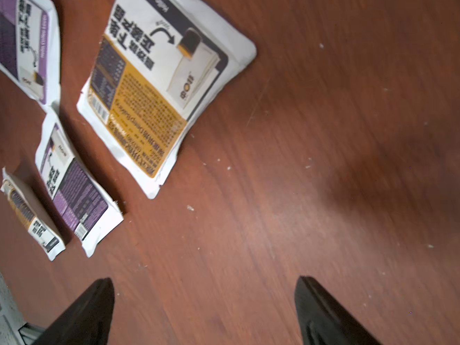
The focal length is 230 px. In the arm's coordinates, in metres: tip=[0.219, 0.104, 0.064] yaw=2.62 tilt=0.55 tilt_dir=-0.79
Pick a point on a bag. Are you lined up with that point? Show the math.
Bag: pixel (173, 52)
Where the gripper would land: (255, 221)
Gap right in the image ≈ -0.050 m
Gap up in the image ≈ 0.089 m
Image right, in the arm's axes = (cos(yaw), sin(yaw)) = (cos(2.62), sin(2.62)) = (-0.867, 0.498)
Image up, in the arm's axes = (-sin(yaw), cos(yaw)) = (-0.498, -0.867)
Move = gap right × image right + gap up × image up = -0.050 × (-0.867, 0.498) + 0.089 × (-0.498, -0.867) = (-0.001, -0.102) m
New position = tip + move = (0.219, 0.104) + (-0.001, -0.102) = (0.218, 0.002) m
Distance to move = √((-0.001)² + (-0.102)²) = 0.102 m
Lined up (within 0.02 m)? 0.102 ≥ 0.02, so no
